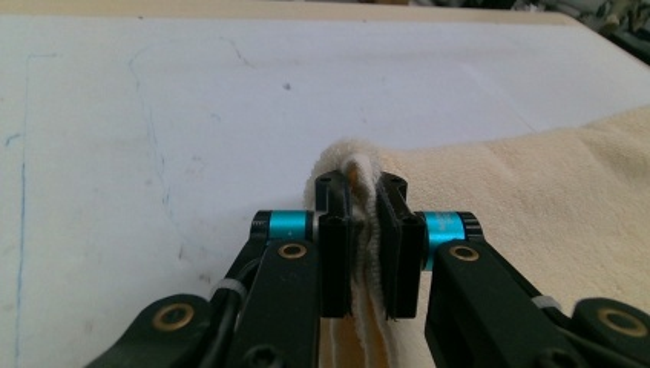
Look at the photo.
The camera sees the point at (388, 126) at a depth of 23.1 cm.
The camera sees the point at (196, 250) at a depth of 14.3 cm.
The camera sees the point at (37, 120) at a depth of 16.6 cm.
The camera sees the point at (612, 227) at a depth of 21.4 cm.
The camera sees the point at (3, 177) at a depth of 14.4 cm.
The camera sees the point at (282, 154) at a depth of 19.0 cm.
